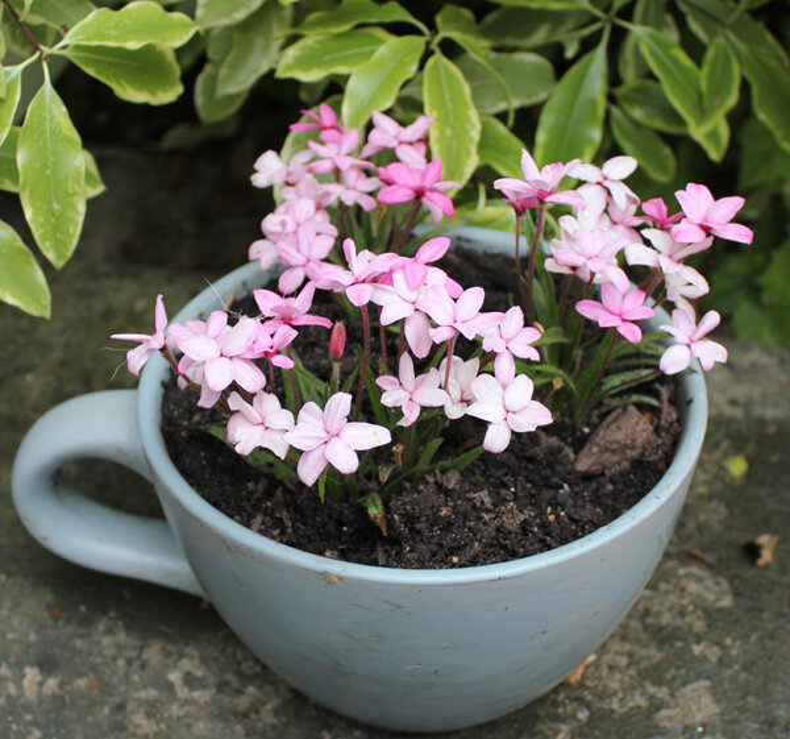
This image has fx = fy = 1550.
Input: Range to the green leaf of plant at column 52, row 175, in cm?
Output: 49.3
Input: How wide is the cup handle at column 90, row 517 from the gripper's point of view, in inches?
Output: 1.8
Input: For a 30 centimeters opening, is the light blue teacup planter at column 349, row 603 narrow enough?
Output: Yes
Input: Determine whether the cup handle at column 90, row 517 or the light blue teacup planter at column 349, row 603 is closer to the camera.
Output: light blue teacup planter
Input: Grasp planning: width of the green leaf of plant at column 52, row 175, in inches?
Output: 0.8
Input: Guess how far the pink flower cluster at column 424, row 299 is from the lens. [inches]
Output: 16.4
